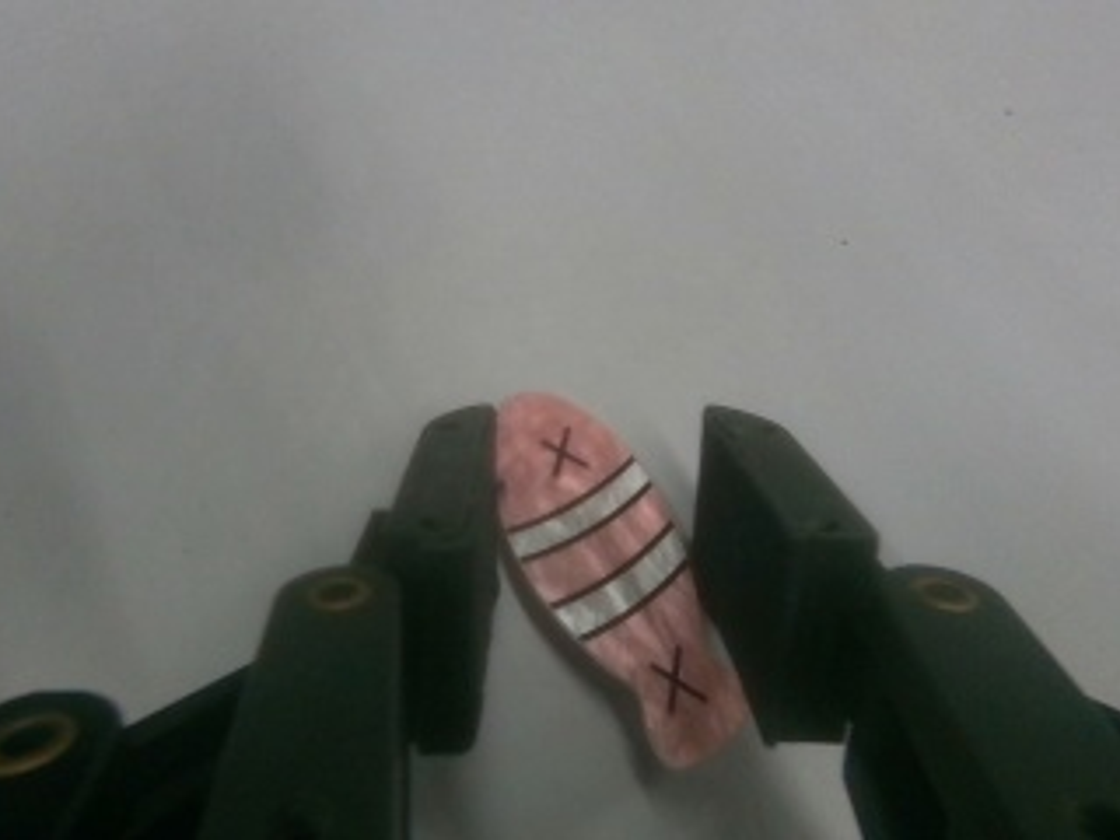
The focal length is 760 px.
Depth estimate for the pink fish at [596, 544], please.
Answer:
about 10.7 cm
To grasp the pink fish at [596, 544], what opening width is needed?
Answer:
about 2.1 cm
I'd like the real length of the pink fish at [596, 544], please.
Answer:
about 5.5 cm
